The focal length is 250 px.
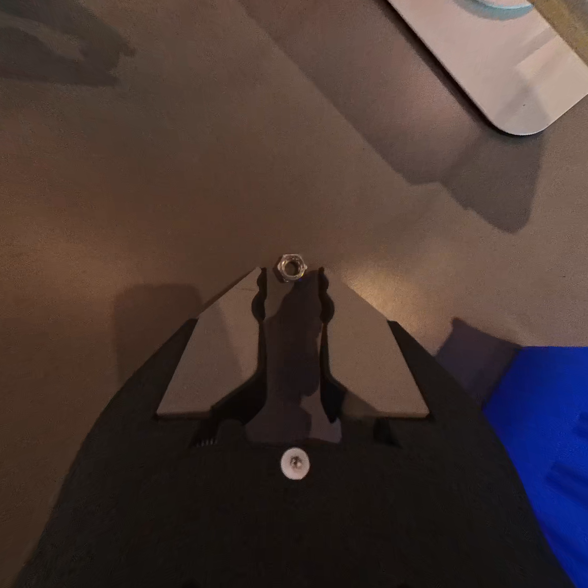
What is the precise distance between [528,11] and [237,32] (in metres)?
0.203

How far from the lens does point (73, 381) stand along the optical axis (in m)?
0.144

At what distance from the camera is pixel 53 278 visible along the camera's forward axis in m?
0.147

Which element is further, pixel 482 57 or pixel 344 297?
pixel 482 57

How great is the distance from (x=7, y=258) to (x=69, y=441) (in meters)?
0.114

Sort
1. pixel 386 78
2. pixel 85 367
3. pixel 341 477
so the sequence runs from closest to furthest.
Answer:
1. pixel 341 477
2. pixel 85 367
3. pixel 386 78

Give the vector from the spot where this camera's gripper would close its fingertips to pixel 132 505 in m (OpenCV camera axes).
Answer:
(-0.028, 0.052, -0.109)

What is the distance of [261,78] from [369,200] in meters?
0.108

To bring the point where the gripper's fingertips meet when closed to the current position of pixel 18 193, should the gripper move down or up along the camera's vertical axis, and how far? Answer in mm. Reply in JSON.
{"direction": "up", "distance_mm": 47}

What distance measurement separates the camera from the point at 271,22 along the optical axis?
0.546 feet

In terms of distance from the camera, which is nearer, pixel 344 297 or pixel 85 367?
pixel 344 297

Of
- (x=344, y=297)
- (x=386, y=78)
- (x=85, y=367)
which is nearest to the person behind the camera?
(x=344, y=297)

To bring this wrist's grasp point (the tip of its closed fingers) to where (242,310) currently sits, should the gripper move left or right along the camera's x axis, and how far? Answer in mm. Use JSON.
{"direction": "left", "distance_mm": 20}

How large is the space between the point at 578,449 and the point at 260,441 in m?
0.145

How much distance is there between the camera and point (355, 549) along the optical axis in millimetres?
40

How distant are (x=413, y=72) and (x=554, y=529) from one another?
25.2cm

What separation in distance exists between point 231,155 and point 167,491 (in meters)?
0.170

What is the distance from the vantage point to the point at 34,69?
0.155 m

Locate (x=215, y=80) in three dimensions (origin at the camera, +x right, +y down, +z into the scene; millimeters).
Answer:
(-52, -140, 162)

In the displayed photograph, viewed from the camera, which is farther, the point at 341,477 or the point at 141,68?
the point at 141,68

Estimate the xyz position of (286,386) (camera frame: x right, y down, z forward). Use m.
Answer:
(-0.005, 0.056, 0.150)

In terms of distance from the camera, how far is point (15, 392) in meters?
0.141

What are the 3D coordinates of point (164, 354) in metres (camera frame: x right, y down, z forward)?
(-0.041, 0.019, 0.079)

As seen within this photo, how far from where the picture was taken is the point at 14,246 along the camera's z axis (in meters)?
0.147

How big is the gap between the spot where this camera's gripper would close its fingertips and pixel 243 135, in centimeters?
9.5

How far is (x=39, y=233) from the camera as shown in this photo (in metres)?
0.149

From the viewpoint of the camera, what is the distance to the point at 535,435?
0.117m
